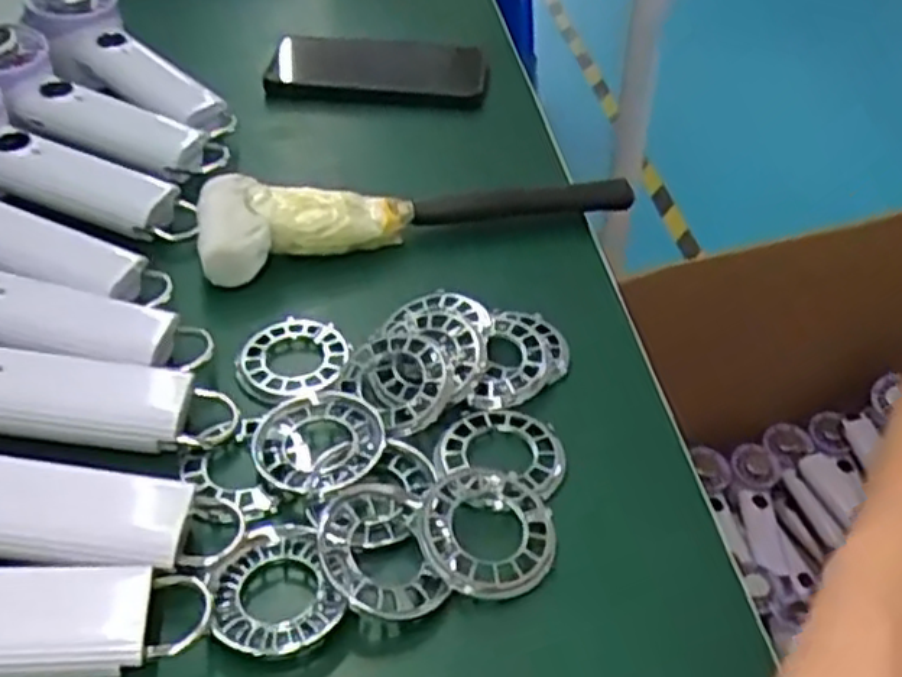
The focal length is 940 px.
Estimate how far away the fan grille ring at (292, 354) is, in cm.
47.6
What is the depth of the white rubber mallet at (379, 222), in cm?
55.5
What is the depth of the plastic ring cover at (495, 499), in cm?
39.1
